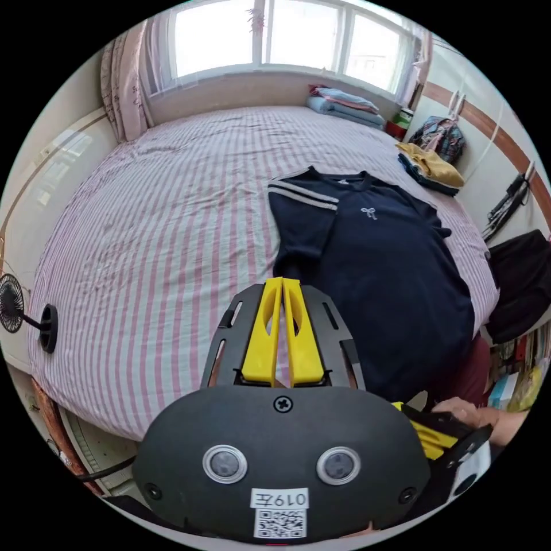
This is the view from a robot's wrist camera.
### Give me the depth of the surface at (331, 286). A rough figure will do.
It's roughly 387 millimeters from the lens.

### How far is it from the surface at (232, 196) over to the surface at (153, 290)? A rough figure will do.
I get 403 millimeters.

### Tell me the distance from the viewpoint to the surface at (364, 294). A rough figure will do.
It's about 376 millimeters away.

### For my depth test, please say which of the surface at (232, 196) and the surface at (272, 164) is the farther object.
The surface at (272, 164) is more distant.

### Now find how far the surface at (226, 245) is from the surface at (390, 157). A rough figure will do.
Roughly 1281 millimeters.

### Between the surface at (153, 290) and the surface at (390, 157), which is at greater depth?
That's the surface at (390, 157).

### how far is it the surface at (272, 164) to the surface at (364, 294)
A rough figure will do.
It's about 651 millimeters.

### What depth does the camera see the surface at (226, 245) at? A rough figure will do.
427 millimeters, roughly.

